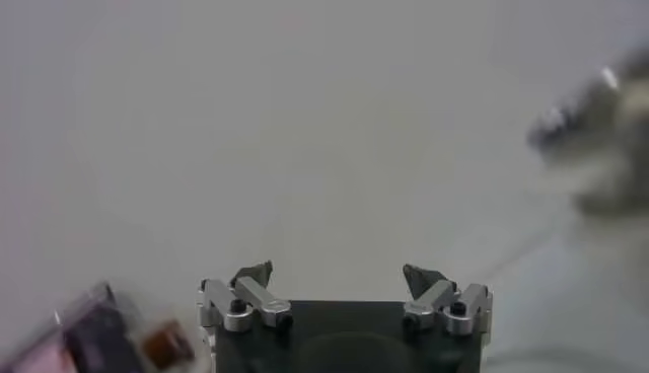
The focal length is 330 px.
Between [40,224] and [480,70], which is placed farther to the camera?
[40,224]

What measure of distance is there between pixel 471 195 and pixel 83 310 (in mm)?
848

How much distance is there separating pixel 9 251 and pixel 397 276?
33.92 inches

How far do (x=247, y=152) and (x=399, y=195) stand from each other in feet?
1.040

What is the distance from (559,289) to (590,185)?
30.0 cm

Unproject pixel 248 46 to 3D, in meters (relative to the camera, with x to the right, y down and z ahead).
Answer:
(-0.156, -0.287, 0.673)

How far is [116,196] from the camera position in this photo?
2.351 ft

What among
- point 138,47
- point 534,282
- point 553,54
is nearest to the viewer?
point 534,282

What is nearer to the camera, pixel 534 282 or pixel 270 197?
pixel 534 282

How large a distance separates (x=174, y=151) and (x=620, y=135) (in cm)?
70.3

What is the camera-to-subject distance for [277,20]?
665mm

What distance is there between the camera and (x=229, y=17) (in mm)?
673

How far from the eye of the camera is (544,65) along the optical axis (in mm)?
619

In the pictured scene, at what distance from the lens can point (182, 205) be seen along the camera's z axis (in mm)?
703

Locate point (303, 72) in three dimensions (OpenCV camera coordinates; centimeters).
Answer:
(-4.5, -23.0, 66.5)

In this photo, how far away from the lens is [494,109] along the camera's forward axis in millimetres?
633

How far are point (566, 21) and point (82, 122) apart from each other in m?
0.989

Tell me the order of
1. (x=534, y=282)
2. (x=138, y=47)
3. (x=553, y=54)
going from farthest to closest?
(x=138, y=47)
(x=553, y=54)
(x=534, y=282)

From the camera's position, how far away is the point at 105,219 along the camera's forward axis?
2.370 ft

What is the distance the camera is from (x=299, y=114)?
26.36 inches

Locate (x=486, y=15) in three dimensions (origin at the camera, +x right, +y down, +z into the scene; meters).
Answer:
(0.303, -0.326, 0.626)

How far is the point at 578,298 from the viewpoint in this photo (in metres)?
0.436

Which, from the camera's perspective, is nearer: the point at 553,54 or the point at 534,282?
the point at 534,282
